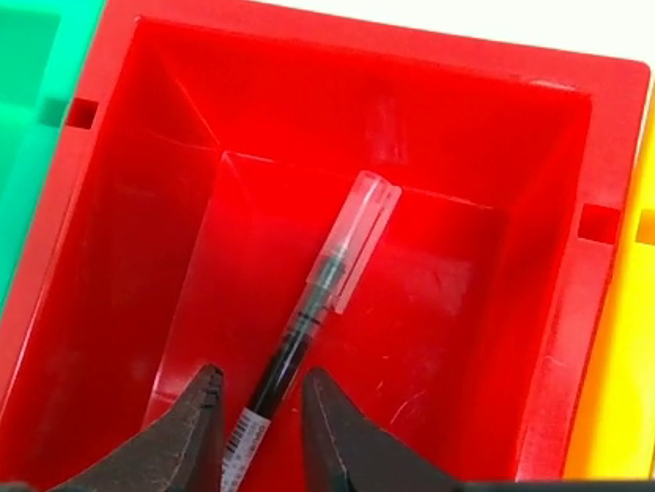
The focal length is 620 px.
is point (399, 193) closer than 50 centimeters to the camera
Yes

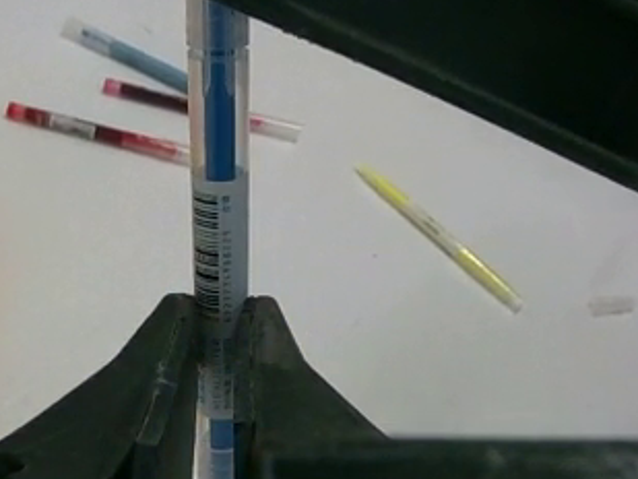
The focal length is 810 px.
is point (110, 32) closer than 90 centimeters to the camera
Yes

